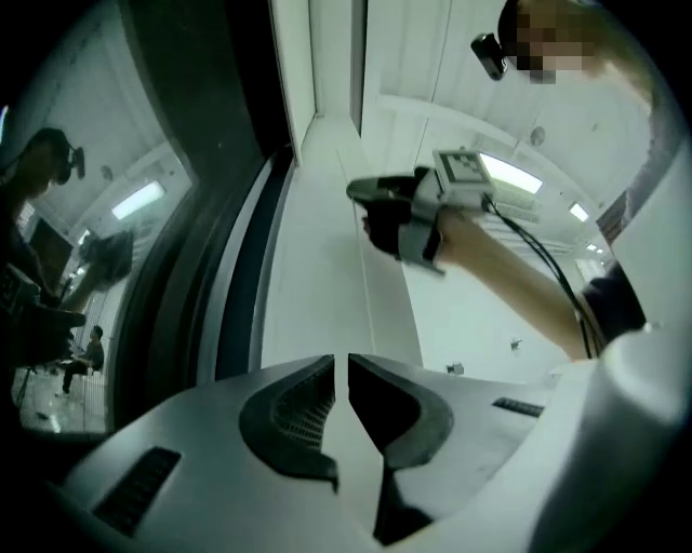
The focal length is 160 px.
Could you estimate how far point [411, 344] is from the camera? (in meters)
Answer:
0.207 meters
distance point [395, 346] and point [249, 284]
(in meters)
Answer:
0.221 meters
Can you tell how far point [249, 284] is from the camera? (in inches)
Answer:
8.4 inches
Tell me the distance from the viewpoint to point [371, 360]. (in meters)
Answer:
0.094 meters
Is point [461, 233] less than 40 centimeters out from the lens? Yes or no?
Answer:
yes
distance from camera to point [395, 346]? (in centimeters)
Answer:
20.7 centimeters
